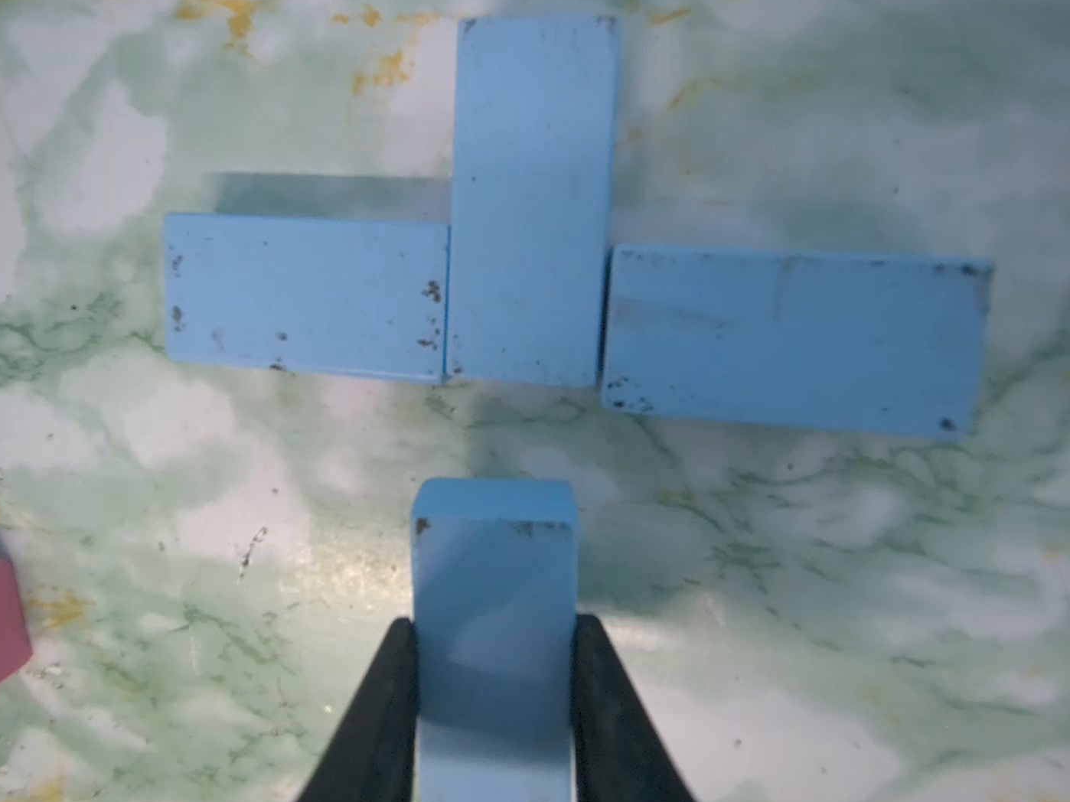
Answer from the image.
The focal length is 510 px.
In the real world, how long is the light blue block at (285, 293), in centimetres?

About 5.8 centimetres

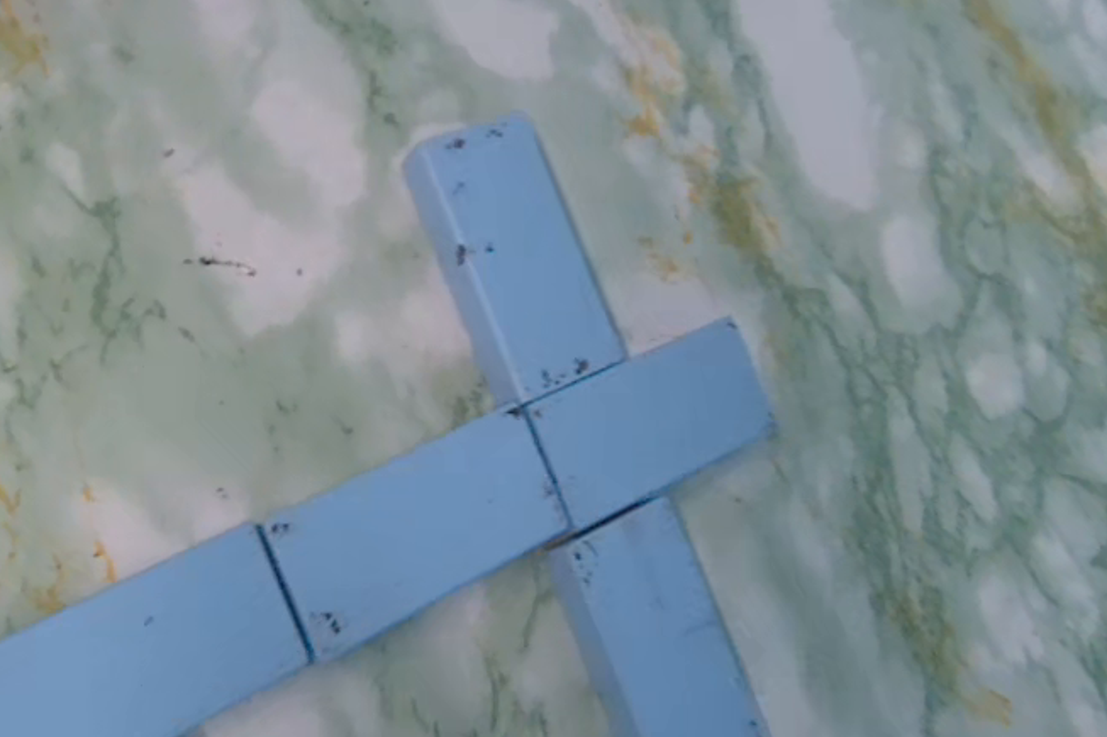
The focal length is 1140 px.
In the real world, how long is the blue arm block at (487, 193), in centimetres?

About 5.9 centimetres

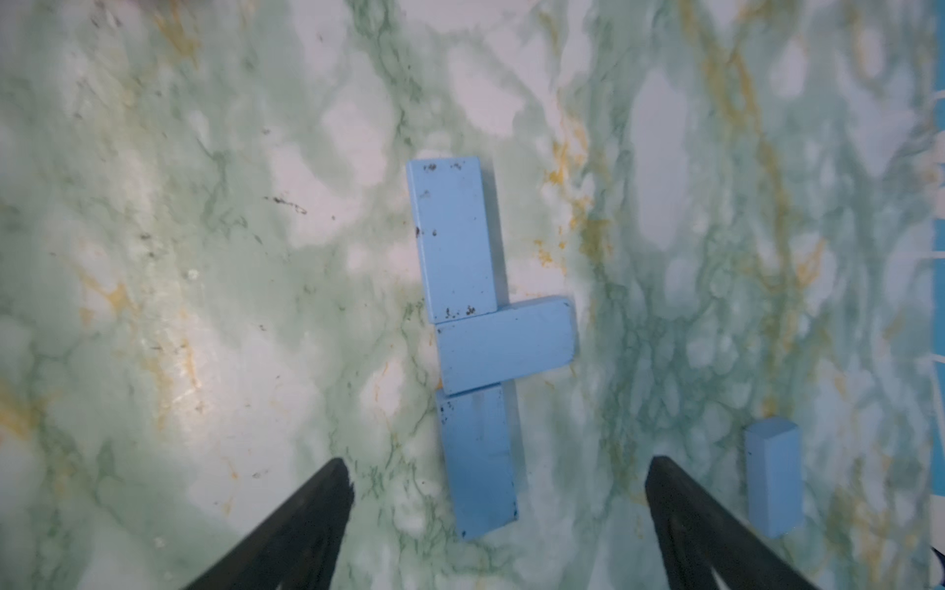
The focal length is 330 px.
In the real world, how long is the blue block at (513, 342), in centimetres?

About 6.1 centimetres

